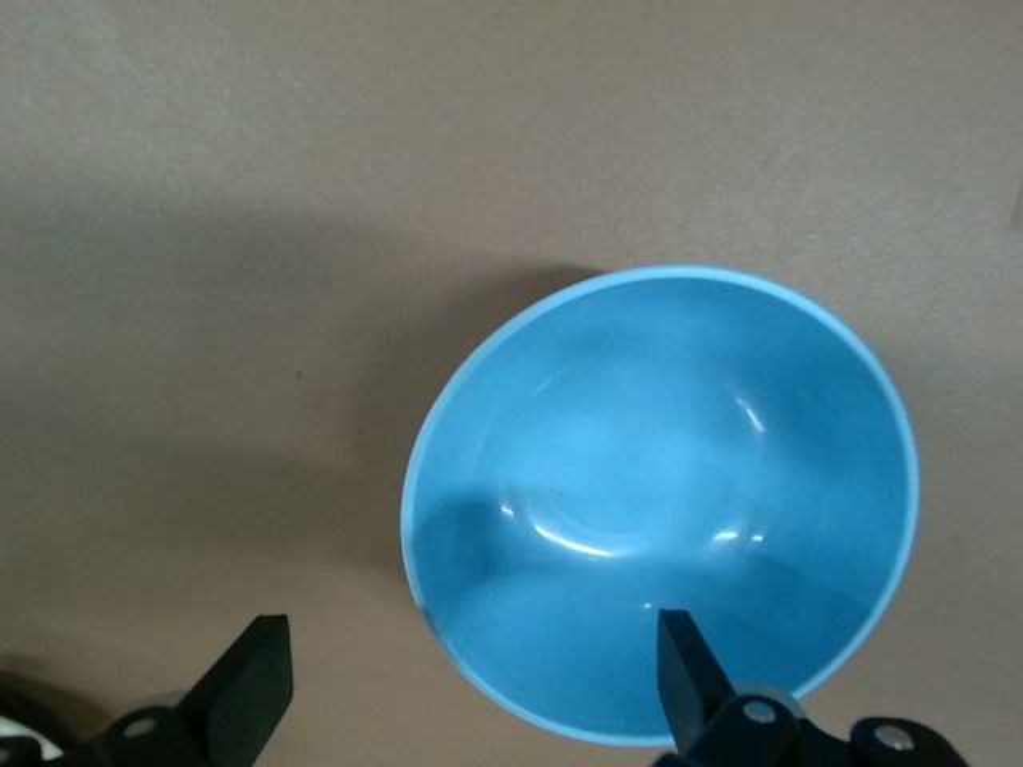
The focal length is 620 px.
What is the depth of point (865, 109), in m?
0.188
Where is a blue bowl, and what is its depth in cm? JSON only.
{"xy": [673, 438], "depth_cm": 20.6}
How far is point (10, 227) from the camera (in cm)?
18.7
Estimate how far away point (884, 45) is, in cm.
18.4
